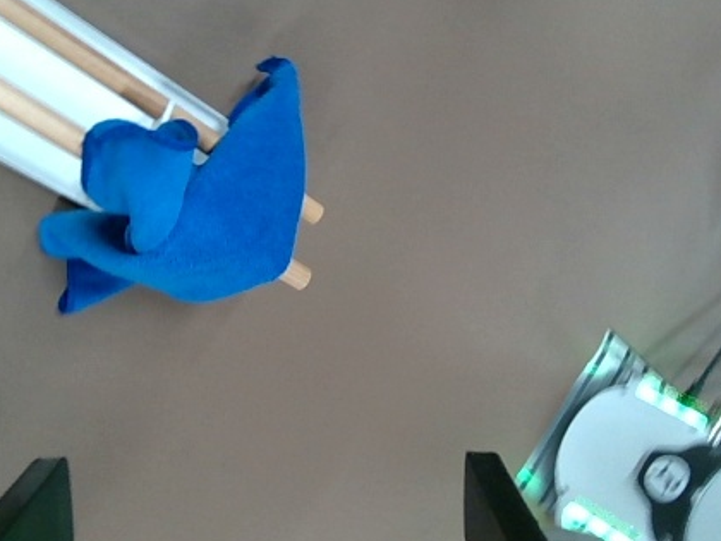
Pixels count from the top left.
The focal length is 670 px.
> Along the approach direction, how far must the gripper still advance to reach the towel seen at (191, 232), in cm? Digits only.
20.0
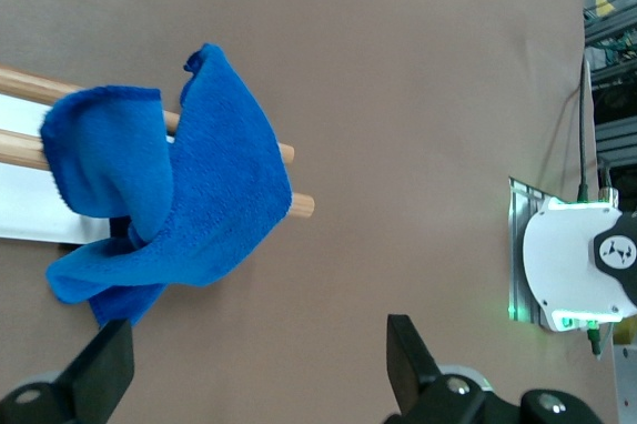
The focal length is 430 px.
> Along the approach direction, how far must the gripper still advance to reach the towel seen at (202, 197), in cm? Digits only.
6.7
